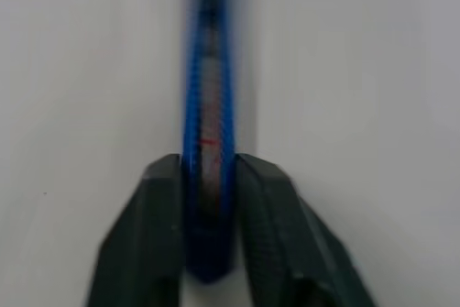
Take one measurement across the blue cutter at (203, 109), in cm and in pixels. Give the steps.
True size ~ 1.3 cm
Opposite edges: (184, 109), (233, 109)
Apparent size = 233 - 184 = 49 px
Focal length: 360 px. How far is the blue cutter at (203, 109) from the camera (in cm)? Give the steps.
Distance from the camera = focal length * true size / apparent size = 360 * 1.3 / 49 = 9.6 cm
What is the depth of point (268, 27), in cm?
12.3
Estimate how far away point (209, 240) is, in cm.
8.9
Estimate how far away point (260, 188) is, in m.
0.075
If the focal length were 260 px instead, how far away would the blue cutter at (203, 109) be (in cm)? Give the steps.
Distance from the camera = focal length * true size / apparent size = 260 * 1.3 / 49 = 6.9 cm
